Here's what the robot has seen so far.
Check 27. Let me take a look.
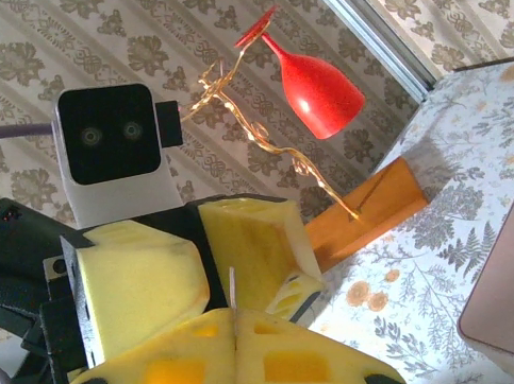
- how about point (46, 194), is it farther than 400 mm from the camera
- Yes.
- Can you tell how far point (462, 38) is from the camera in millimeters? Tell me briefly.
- Point (462, 38) sits about 701 mm away.
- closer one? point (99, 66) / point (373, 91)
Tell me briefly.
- Point (99, 66) is in front.
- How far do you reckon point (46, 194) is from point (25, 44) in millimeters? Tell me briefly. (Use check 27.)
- Estimated: 233 mm.
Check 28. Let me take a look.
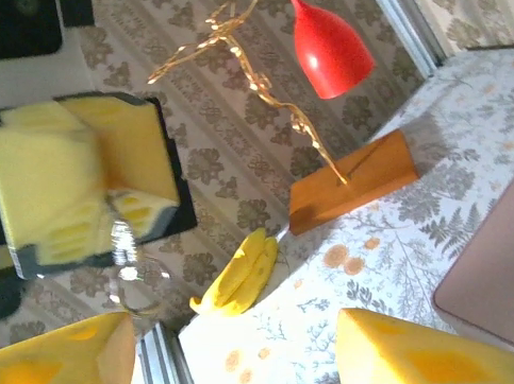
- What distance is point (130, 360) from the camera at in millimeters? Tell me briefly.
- About 91 mm.
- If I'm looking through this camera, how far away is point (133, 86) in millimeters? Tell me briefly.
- The camera is 651 mm from point (133, 86).
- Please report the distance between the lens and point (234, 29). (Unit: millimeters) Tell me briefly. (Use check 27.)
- Maybe 713 mm.
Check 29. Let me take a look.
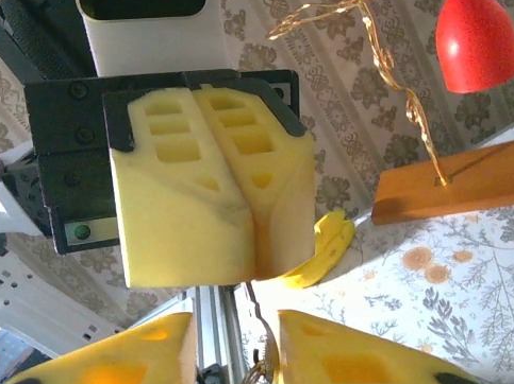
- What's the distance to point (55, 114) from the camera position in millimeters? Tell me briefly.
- 132 mm.
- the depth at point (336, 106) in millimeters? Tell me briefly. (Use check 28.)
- It's about 794 mm away.
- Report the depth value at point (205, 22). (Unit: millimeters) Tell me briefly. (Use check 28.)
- Its depth is about 665 mm.
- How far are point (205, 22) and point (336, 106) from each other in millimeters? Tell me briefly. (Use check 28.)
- Roughly 292 mm.
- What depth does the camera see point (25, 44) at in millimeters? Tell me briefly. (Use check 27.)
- Looks like 602 mm.
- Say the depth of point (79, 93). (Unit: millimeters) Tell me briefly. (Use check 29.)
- I'd estimate 133 mm.
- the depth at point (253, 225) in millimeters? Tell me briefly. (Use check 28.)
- It's about 794 mm away.
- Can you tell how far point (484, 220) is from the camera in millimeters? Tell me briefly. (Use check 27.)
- 508 mm or so.
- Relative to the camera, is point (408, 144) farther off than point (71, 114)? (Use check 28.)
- Yes.
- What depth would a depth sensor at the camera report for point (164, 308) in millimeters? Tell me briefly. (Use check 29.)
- Approximately 789 mm.
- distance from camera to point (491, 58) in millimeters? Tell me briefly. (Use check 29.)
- That's 457 mm.
